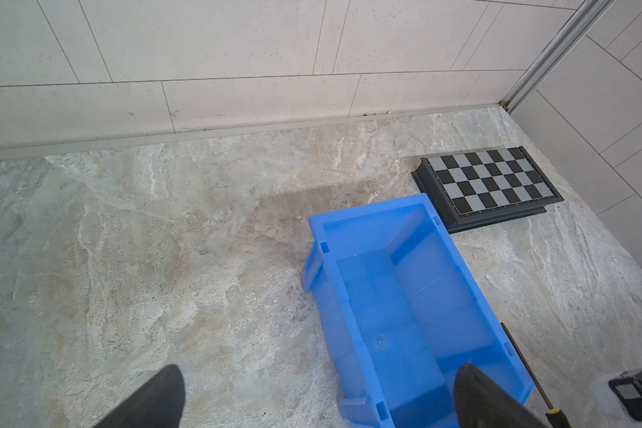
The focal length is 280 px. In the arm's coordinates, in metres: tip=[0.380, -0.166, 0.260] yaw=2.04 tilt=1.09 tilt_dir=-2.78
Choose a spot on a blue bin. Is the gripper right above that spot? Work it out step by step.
Blue bin: at (408, 319)
Spot straight below the gripper: (275, 398)
Gap right in the image ≈ 0.170 m
Gap up in the image ≈ 0.086 m
Image right, in the arm's axes = (cos(yaw), sin(yaw)) = (cos(2.04), sin(2.04)) = (-0.452, 0.892)
Image up, in the arm's axes = (-sin(yaw), cos(yaw)) = (-0.892, -0.452)
Move = gap right * image right + gap up * image up = 0.170 * (-0.452, 0.892) + 0.086 * (-0.892, -0.452) = (-0.154, 0.113) m
Target = tip + move = (0.380, -0.166) + (-0.154, 0.113) = (0.226, -0.053) m
Distance to move = sqrt((-0.154)^2 + 0.113^2) = 0.191 m
Lined up (within 0.02 m)? 0.191 >= 0.02, so no
